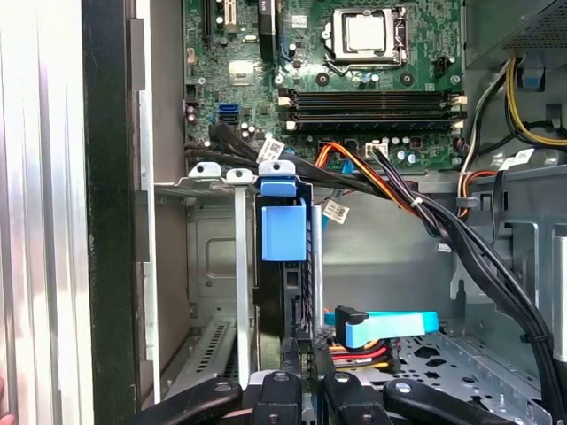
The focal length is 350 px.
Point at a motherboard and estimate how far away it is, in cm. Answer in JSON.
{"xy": [361, 74], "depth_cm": 30.7}
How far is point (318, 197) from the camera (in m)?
0.278
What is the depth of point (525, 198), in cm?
23.5
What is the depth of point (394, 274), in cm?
32.9
